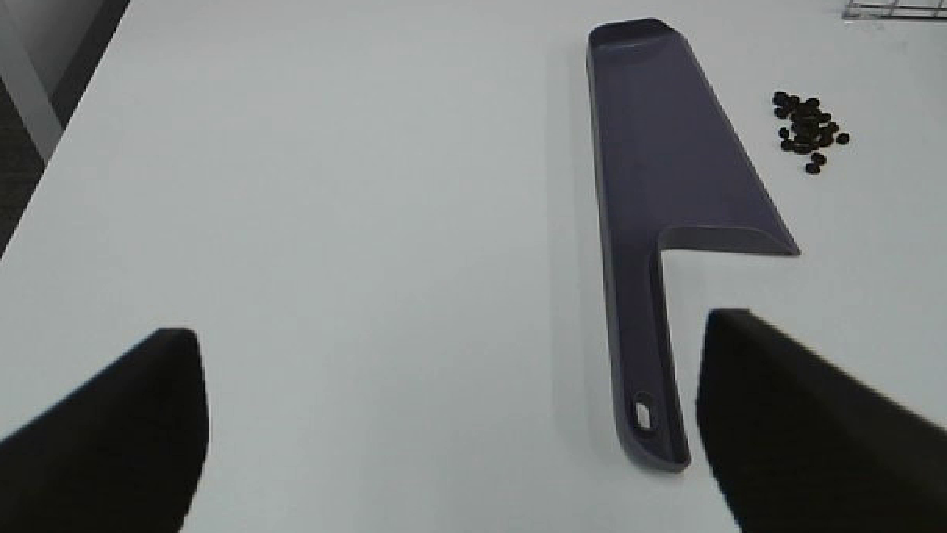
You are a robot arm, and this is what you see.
**Question:** how much to nudge the hand left or right for the beans at (810, 125)
(A) right 236 mm
(B) left 236 mm
**Answer:** (A)

**Question:** if the hand moves 600 mm straight ahead, does it still fall short of the beans at (810, 125)
(A) No
(B) Yes
**Answer:** (A)

